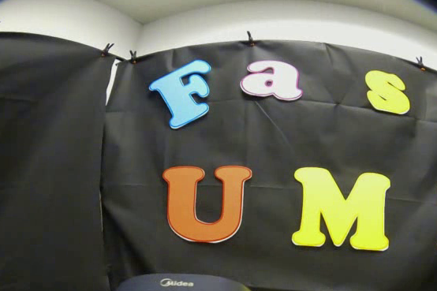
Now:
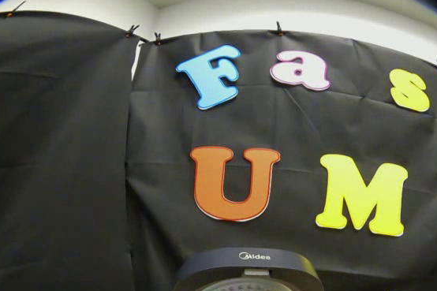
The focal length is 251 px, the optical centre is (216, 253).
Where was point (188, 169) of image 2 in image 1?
[161, 190]
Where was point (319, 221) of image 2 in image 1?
[295, 239]
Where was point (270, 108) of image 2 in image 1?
[242, 123]
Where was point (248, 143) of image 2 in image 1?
[219, 161]
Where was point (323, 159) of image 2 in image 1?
[298, 173]
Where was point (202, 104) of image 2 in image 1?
[174, 123]
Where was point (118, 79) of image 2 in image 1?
[93, 100]
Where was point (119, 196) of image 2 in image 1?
[95, 220]
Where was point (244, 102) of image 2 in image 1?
[215, 118]
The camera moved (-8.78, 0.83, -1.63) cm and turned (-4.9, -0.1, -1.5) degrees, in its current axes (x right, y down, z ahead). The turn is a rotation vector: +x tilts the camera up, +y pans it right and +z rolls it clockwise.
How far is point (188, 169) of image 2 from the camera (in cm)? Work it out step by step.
In image 1: (161, 190)
Lens distortion: too large to triangulate
Depth by eye ≈ 86.1 cm
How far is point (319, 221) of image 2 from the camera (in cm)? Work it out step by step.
In image 1: (295, 239)
Lens distortion: too large to triangulate
Depth by eye ≈ 79.4 cm
